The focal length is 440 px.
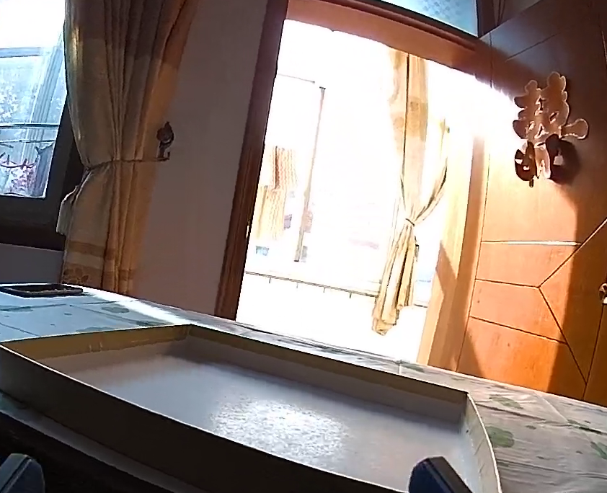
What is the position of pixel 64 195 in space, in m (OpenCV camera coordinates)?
(-0.656, -0.166, 1.114)

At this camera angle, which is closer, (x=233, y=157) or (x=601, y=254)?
(x=601, y=254)

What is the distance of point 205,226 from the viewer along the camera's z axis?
1216 millimetres

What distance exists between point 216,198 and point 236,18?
598 millimetres

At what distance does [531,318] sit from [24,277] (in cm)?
140.8

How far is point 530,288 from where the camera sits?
1.147m

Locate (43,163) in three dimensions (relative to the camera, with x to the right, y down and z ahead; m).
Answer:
(-0.787, -0.292, 1.201)

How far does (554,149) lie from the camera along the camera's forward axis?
111.4cm

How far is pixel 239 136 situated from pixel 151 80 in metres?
0.299

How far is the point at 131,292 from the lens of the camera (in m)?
1.140

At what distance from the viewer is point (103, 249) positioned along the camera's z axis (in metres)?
1.056

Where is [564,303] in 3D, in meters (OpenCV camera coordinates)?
(0.686, 0.111, 1.010)

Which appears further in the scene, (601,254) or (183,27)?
(183,27)

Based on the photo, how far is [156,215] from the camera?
1183 mm

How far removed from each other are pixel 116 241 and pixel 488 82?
139.4 centimetres

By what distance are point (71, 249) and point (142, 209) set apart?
222mm

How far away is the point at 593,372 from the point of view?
857mm

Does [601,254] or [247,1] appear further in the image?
[247,1]

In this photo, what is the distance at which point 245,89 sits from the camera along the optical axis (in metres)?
1.262

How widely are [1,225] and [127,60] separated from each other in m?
0.594

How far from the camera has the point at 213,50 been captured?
1.242m
